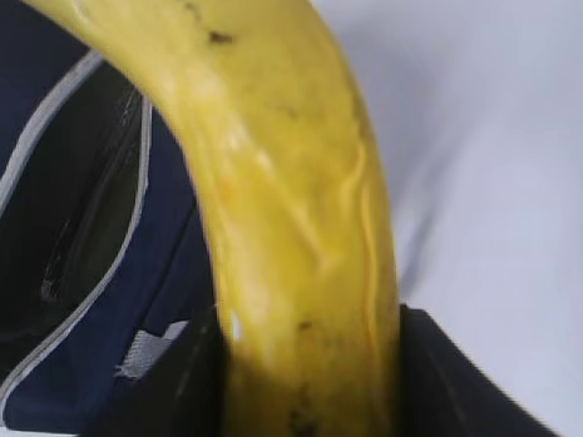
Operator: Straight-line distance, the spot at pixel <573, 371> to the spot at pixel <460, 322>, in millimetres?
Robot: ~68 millimetres
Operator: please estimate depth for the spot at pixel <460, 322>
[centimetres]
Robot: Its depth is about 37.9 centimetres.
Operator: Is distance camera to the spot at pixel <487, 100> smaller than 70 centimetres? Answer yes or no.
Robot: Yes
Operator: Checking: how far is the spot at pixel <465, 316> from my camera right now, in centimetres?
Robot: Roughly 37.9 centimetres.
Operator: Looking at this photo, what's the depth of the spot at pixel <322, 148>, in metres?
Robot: The depth is 0.095 metres.
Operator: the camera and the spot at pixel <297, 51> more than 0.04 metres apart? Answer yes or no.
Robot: Yes
